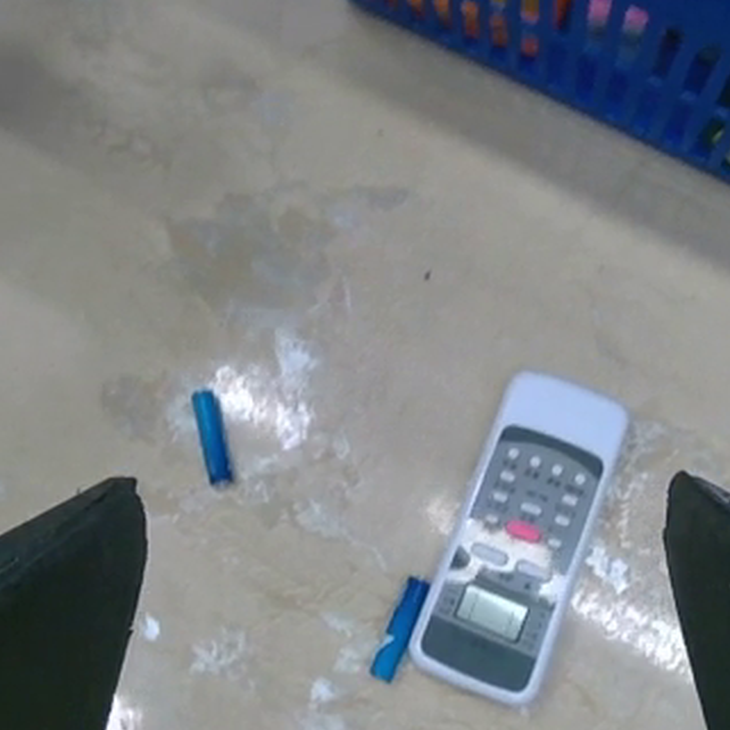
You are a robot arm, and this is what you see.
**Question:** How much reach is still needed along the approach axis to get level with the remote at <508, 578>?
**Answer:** 8.9 cm

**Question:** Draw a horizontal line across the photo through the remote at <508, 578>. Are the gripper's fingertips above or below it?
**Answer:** above

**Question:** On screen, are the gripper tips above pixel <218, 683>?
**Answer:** yes

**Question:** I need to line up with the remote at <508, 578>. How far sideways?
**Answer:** 4.0 cm to the right

